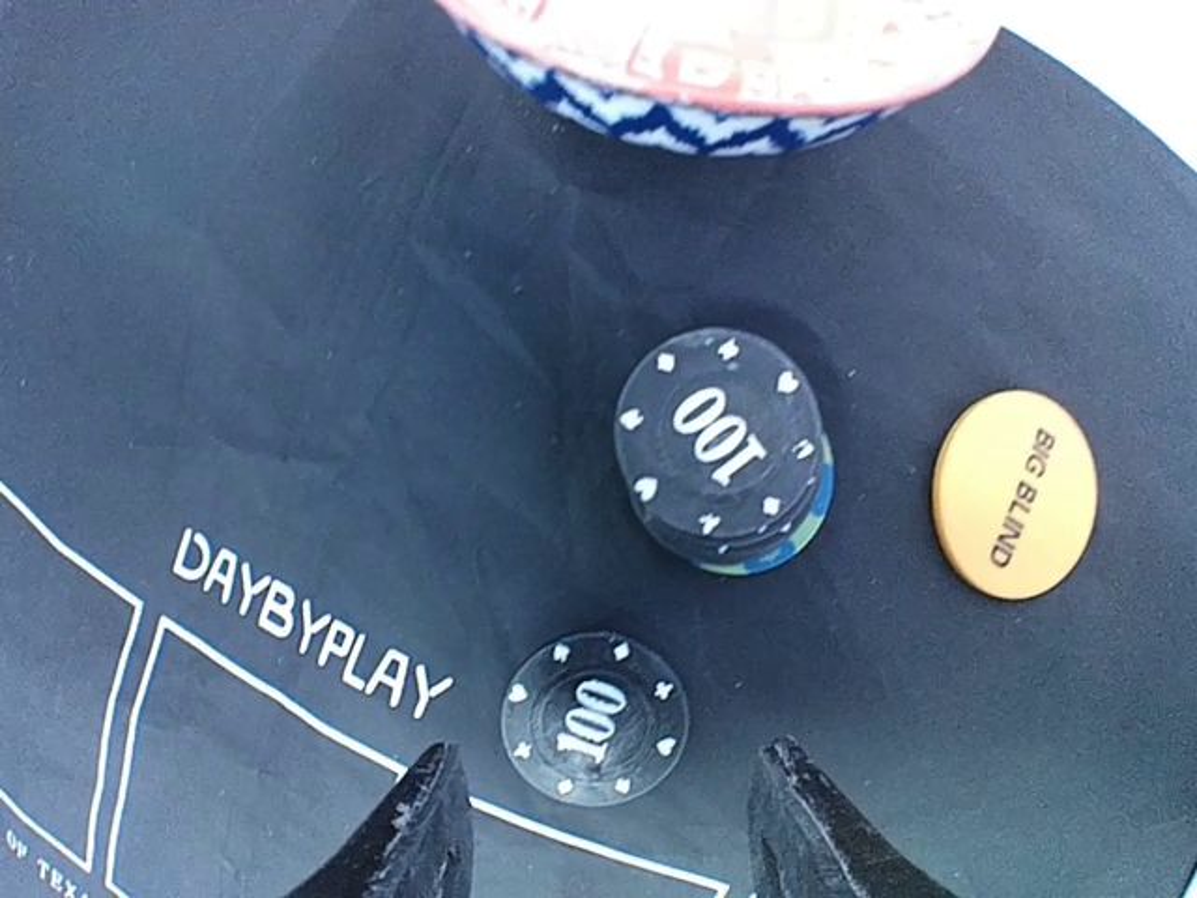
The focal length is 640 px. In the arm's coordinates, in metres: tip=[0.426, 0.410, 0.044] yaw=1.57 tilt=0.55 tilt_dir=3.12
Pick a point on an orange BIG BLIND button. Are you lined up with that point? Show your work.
Orange BIG BLIND button: pixel (1016, 468)
Going straight down, the gripper lands at: (608, 718)
Error right in the image ≈ 0.095 m
Error up in the image ≈ 0.048 m
Image right, in the arm's axes = (cos(yaw), sin(yaw)) = (cos(1.57), sin(1.57)) = (0.001, 1.000)
Image up, in the arm's axes = (-sin(yaw), cos(yaw)) = (-1.000, 0.001)
Move = error right × image right + error up × image up = 0.095 × (0.001, 1.000) + 0.048 × (-1.000, 0.001) = (-0.048, 0.095) m
New position = tip + move = (0.426, 0.410) + (-0.048, 0.095) = (0.378, 0.505) m
Distance to move = √((-0.048)² + 0.095²) = 0.106 m
Lined up (within 0.02 m)? 0.106 ≥ 0.02, so no
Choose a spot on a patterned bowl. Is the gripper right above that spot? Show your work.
Patterned bowl: pixel (750, 83)
Going straight down, the gripper lands at: (608, 718)
Error right in the image ≈ 0.023 m
Error up in the image ≈ 0.101 m
Image right, in the arm's axes = (cos(yaw), sin(yaw)) = (cos(1.57), sin(1.57)) = (0.001, 1.000)
Image up, in the arm's axes = (-sin(yaw), cos(yaw)) = (-1.000, 0.001)
Move = error right × image right + error up × image up = 0.023 × (0.001, 1.000) + 0.101 × (-1.000, 0.001) = (-0.101, 0.023) m
New position = tip + move = (0.426, 0.410) + (-0.101, 0.023) = (0.325, 0.433) m
Distance to move = √((-0.101)² + 0.023²) = 0.104 m
Lined up (within 0.02 m)? 0.104 ≥ 0.02, so no
